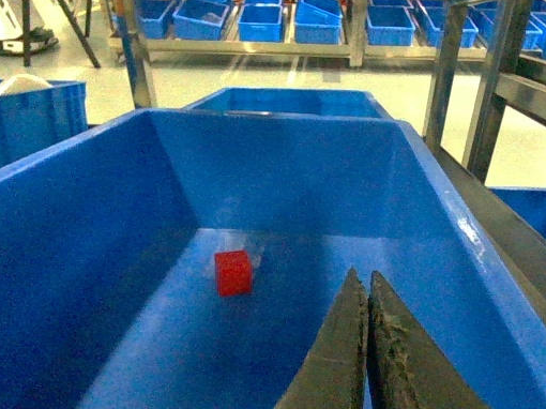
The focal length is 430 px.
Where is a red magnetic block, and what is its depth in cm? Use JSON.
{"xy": [233, 263], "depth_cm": 46.7}
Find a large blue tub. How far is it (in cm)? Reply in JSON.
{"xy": [105, 333], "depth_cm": 41.1}
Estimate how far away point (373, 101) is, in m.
0.84
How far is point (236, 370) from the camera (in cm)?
37.9
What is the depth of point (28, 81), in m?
0.89
